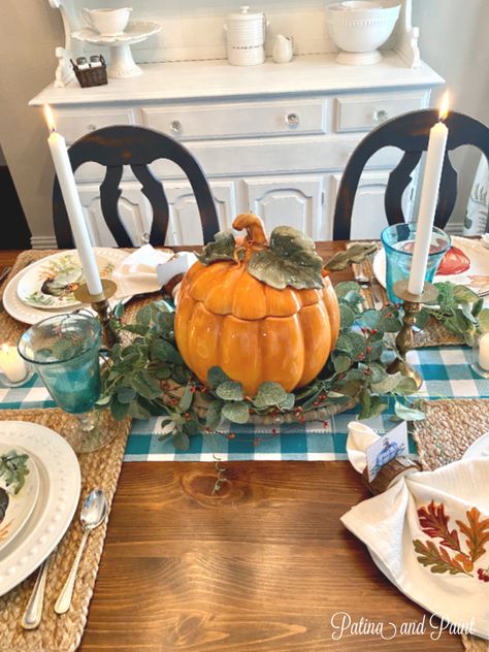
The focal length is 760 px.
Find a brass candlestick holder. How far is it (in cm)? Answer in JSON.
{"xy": [408, 326], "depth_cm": 103.9}
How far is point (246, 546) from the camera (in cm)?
92.1
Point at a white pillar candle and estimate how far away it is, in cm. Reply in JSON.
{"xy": [428, 200], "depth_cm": 95.3}
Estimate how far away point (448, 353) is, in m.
1.178
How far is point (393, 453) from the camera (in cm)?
94.5
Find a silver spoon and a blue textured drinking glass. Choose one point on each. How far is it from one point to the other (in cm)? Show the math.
Silver spoon: pixel (88, 524), depth ≈ 94.3 cm
Blue textured drinking glass: pixel (69, 371), depth ≈ 98.1 cm
Gap across the image ≈ 19.1 cm
Depth gap = 98.1 − 94.3 = 3.8 cm
Straight-line distance = √(gap across the image² + depth gap²) = √(19.1² + 3.8²) = 19.5 cm
